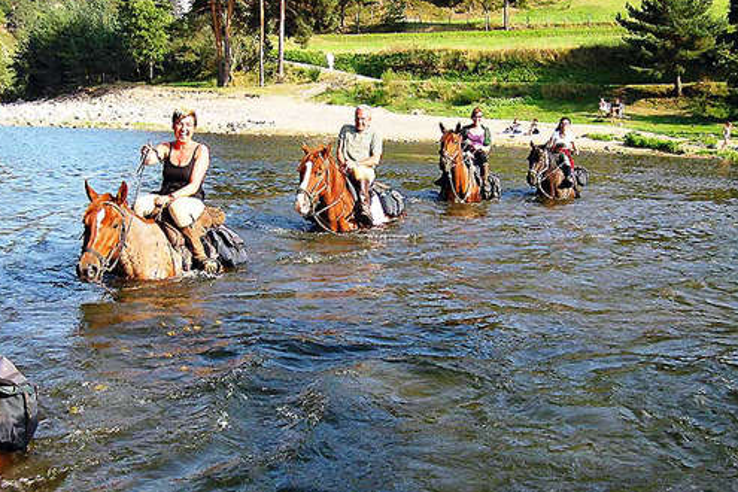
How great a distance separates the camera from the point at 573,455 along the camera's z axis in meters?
5.46

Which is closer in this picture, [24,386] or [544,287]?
[24,386]

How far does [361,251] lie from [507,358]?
5.35m

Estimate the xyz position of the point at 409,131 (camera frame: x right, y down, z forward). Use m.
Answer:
(2.06, -5.83, 37.73)

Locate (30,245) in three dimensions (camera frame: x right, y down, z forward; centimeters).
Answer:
(-570, -1, 1259)

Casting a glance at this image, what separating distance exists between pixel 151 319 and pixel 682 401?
569cm

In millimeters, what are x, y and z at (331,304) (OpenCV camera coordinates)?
(-472, 749, 9386)

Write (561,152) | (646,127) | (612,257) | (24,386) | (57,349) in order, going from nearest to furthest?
1. (24,386)
2. (57,349)
3. (612,257)
4. (561,152)
5. (646,127)

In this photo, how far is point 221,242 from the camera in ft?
35.5

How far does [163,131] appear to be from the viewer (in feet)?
128

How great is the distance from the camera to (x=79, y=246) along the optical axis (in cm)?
1269

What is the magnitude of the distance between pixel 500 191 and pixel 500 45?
43.3 m

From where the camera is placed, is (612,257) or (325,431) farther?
(612,257)

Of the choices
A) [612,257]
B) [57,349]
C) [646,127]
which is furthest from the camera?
[646,127]

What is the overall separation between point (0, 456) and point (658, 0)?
48.7 metres

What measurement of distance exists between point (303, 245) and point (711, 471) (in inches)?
339

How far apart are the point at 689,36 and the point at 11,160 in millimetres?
38298

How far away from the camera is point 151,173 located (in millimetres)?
24286

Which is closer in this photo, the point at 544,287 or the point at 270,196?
the point at 544,287

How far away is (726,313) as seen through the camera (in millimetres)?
9139

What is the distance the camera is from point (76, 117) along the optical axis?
1780 inches

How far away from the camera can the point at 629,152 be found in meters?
31.3

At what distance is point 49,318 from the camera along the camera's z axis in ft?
28.2
